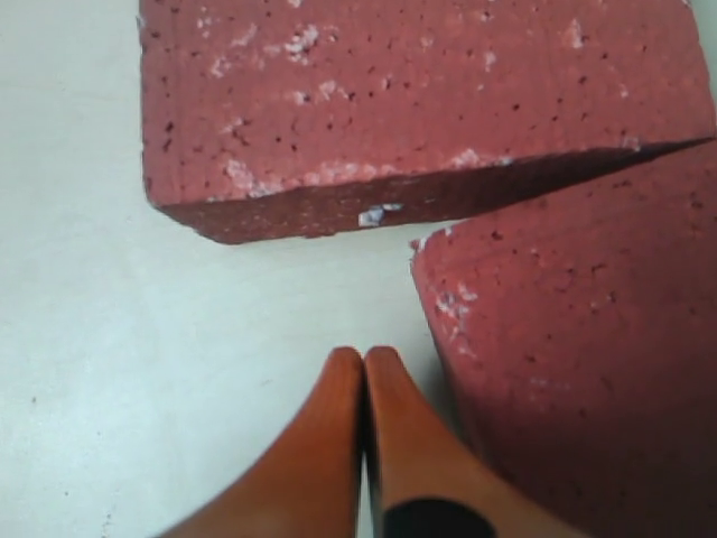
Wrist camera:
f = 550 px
1. By how much does the camera's distance to the point at [219, 344] exceed its distance to the loose brick at [583, 371]? Answer in a sentence.
The point at [219, 344] is farther by 0.051 meters.
2. Could you estimate how far the angled brick at [415, 101] is from the camera? Tell me briefly.
Around 0.126 meters.
3. Tell me the distance from the viewpoint to the point at [646, 396]. Tell me briefly.
0.103 meters from the camera.
4. Need depth of the point at [416, 342] from the camera. Answer in a sentence.
It's roughly 0.152 meters from the lens.
5. Can you tell me which is farther away, the point at [243, 312] or the point at [296, 447]? Tell me briefly.
the point at [243, 312]
6. Need depth of the point at [266, 220] from the camera. Tell me briefly.
About 0.145 meters from the camera.
7. How far off is the point at [366, 448] from whoever took this picture? Tell me briefly.
0.101 meters or so.
